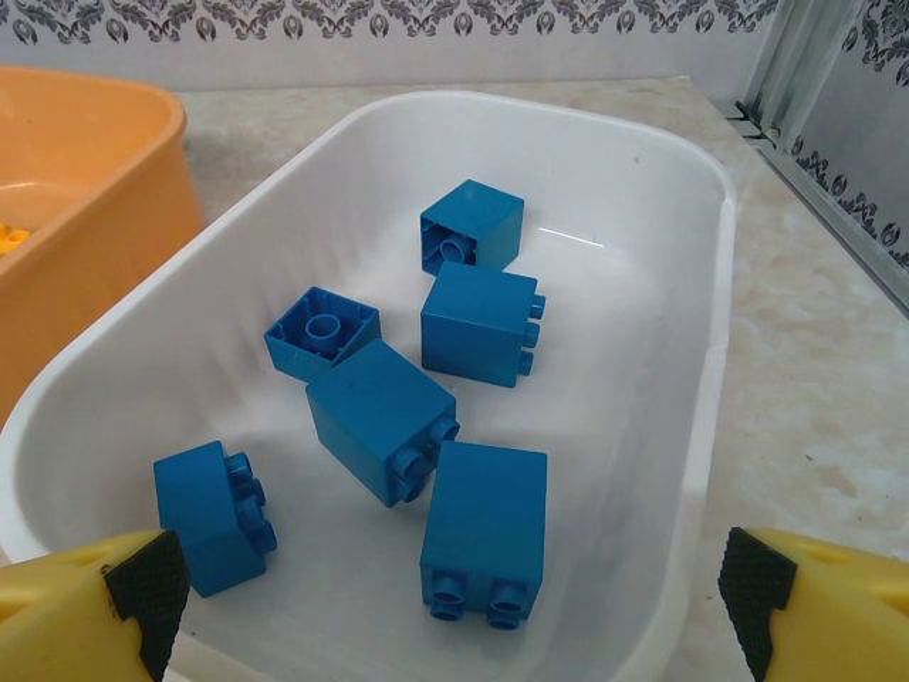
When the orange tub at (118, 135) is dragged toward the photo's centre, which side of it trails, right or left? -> Left.
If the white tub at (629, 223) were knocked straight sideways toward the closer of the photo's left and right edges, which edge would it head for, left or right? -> Right.
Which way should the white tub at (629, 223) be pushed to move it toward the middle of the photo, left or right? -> Left.
